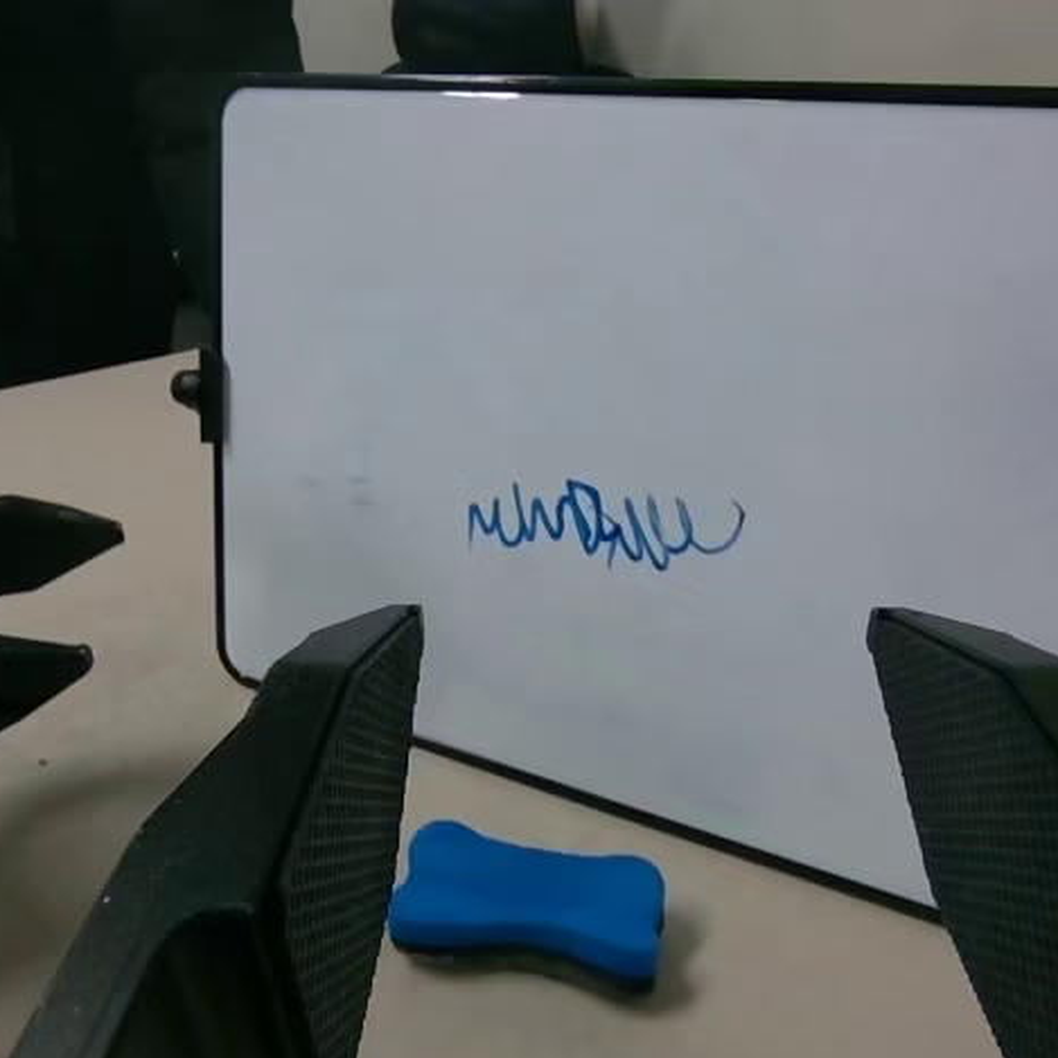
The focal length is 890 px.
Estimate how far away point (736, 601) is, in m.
0.23
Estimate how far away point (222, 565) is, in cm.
30.3
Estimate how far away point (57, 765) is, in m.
0.27
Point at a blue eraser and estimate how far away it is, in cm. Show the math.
Pixel: (479, 896)
Endpoints: (521, 954), (538, 849)
Apparent size = √((538 - 521)² + (954 - 849)²) = 106 px
Actual size ≈ 2.5 cm
Distance from the camera = focal length · actual size / apparent size = 890 · 2.5 / 106 = 21.0 cm
